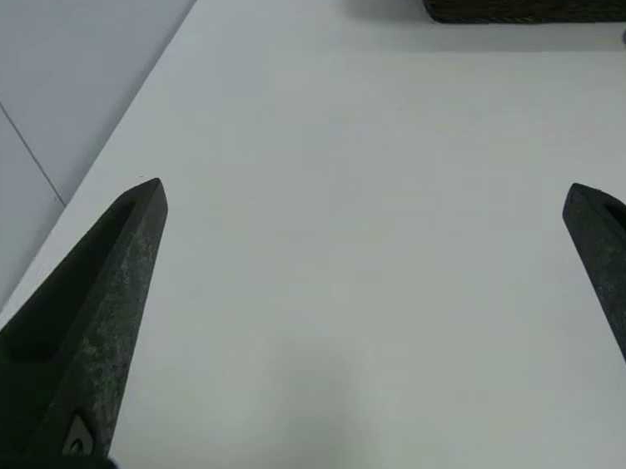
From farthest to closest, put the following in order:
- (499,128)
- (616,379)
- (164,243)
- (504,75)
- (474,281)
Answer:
(504,75)
(499,128)
(164,243)
(474,281)
(616,379)

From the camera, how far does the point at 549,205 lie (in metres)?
0.324

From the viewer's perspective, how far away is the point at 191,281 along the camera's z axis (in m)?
0.316

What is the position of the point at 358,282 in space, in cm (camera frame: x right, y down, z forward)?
(2.6, 2.7, 30.2)

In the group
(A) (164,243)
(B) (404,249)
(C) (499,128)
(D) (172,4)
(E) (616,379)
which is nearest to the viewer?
(E) (616,379)

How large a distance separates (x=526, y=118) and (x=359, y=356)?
225mm

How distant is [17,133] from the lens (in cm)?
33.4

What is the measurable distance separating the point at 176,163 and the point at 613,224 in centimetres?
33.2

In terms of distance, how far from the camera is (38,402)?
2.69 inches

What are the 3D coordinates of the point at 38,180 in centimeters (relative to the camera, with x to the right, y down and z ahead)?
(-17.8, -3.6, 35.1)

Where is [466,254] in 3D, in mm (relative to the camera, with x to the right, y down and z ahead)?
(89, 11, 307)

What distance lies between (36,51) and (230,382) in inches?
9.83

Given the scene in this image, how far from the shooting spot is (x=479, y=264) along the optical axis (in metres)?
0.300

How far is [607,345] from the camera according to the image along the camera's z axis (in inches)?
10.19

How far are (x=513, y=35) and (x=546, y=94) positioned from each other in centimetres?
9.3

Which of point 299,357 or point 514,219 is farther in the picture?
point 514,219

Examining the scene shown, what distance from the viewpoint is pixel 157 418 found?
26.2 centimetres

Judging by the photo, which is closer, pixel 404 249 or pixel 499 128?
pixel 404 249

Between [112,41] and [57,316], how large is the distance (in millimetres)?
408

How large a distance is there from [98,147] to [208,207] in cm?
12.8

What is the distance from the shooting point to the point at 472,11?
469 millimetres

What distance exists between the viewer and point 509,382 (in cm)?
25.4

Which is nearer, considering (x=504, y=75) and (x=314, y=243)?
(x=314, y=243)
